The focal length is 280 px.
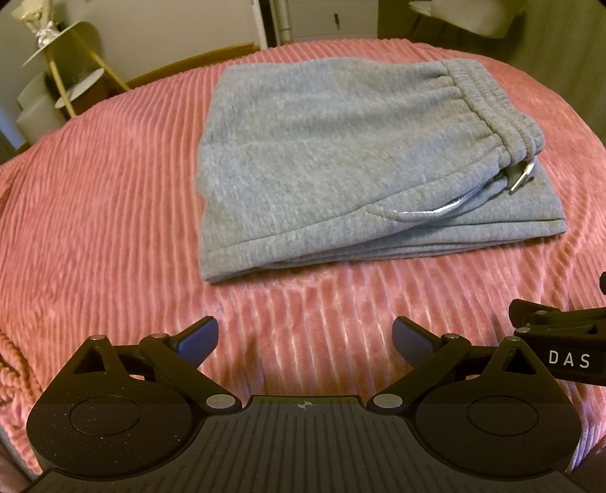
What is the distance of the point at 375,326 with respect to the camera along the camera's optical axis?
0.593 feet

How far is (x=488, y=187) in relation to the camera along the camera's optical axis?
182mm

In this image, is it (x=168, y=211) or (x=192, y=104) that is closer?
(x=168, y=211)

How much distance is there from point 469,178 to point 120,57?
210.7 centimetres

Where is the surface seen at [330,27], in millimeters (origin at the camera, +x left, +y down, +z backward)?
(-114, -1002, -980)

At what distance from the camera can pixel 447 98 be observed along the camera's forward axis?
0.202m

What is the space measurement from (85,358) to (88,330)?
17.8 cm

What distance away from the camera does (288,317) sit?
191 millimetres

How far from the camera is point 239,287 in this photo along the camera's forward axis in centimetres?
20.4

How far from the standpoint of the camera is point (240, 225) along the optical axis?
6.82 inches

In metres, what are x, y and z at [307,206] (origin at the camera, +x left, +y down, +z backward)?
(-0.002, -0.027, -0.169)

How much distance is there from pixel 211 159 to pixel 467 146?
196 mm

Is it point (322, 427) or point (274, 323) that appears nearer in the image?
point (322, 427)

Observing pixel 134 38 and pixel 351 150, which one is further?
pixel 134 38

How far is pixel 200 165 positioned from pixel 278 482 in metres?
0.211

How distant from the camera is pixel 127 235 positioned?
9.20 inches

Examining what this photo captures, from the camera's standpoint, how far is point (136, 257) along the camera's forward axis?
0.727ft

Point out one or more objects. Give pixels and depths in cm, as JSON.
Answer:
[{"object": "pink ribbed blanket", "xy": [95, 227], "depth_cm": 24.3}, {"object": "grey pants", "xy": [341, 151], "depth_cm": 20.0}]
